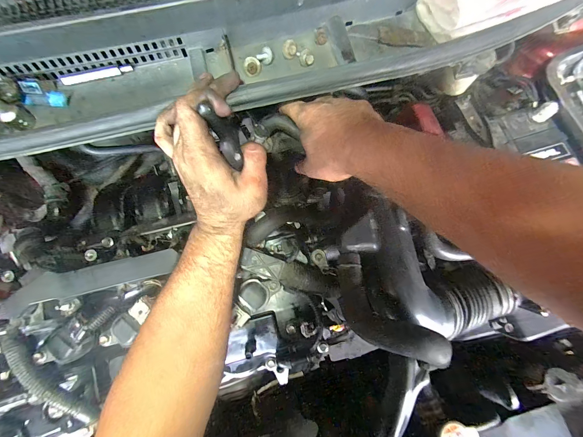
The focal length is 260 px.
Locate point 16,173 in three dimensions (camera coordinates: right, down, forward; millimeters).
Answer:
(-575, -94, 544)

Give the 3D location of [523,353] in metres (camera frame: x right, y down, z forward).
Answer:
(0.346, 0.202, 0.390)

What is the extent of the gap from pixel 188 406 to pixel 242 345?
5.21 inches

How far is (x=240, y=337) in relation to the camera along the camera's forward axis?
353 mm

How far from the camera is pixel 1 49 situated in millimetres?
253

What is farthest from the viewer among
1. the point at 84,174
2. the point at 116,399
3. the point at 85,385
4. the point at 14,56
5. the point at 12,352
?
the point at 84,174

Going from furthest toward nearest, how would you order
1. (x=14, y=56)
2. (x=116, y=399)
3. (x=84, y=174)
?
1. (x=84, y=174)
2. (x=14, y=56)
3. (x=116, y=399)

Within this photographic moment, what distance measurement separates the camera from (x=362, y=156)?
0.704 ft

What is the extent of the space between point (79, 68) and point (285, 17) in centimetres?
22.9

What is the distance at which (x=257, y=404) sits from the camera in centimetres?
45.4

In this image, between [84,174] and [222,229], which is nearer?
[222,229]

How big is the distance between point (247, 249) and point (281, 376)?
0.707ft

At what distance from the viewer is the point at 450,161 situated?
18.2cm

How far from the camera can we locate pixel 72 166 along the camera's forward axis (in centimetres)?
59.3

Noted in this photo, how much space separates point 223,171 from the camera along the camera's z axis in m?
0.218

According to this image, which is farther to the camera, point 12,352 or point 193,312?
point 12,352

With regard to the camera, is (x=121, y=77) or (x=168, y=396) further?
(x=121, y=77)

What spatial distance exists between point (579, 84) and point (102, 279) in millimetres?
719

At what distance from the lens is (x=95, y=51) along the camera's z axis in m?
0.272

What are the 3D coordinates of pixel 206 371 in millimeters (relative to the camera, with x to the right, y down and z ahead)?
(-78, 141, 240)

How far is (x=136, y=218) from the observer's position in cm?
47.0

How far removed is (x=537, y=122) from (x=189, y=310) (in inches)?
20.16

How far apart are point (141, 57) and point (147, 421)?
0.352 meters
